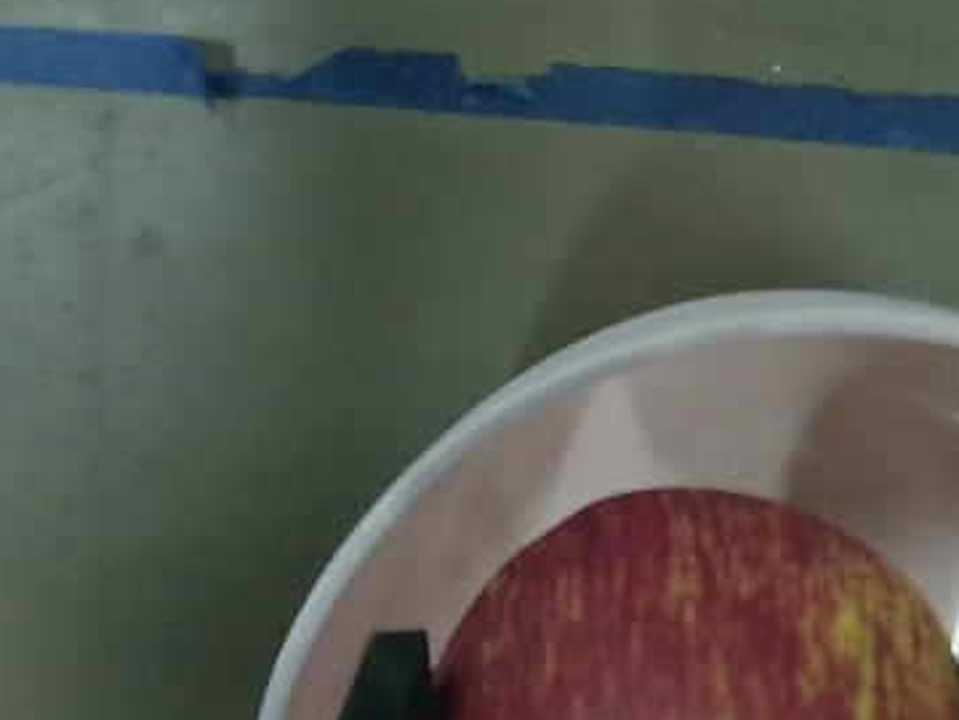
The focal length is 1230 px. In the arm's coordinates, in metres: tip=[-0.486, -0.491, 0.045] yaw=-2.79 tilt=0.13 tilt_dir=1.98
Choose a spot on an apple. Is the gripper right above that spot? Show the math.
Apple: pixel (699, 684)
Where the gripper would land: (666, 514)
Gap right in the image ≈ -0.002 m
Gap up in the image ≈ 0.019 m, ignoring height (the point only appears below the landing spot because of the viewpoint)
Image right, in the arm's axes = (cos(yaw), sin(yaw)) = (cos(-2.79), sin(-2.79)) = (-0.939, -0.344)
Image up, in the arm's axes = (-sin(yaw), cos(yaw)) = (0.344, -0.939)
Move = gap right × image right + gap up × image up = -0.002 × (-0.939, -0.344) + 0.019 × (0.344, -0.939) = (0.008, -0.017) m
Target = tip + move = (-0.486, -0.491) + (0.008, -0.017) = (-0.478, -0.508) m
Distance to move = √(0.008² + (-0.017)²) = 0.019 m
Lined up (within 0.02 m)? 0.019 < 0.02, so yes
